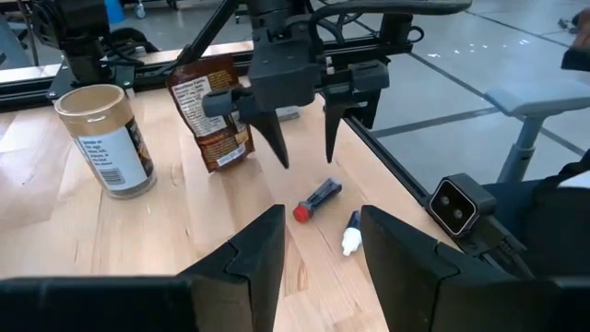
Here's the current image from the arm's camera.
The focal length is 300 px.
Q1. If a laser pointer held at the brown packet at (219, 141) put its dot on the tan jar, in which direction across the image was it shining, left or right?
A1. Left

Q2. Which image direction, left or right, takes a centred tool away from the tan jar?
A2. Right

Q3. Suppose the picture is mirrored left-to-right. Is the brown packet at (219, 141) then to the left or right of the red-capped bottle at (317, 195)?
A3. Right

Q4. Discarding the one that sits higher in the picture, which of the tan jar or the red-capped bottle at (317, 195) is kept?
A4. The red-capped bottle

